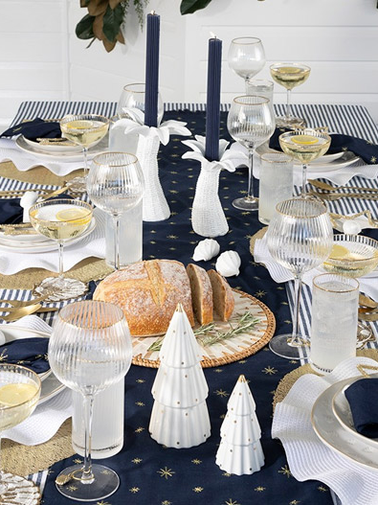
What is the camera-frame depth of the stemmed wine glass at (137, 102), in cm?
216.6
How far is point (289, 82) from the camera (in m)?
2.551
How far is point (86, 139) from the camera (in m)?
2.104
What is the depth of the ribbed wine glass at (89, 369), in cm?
100.1
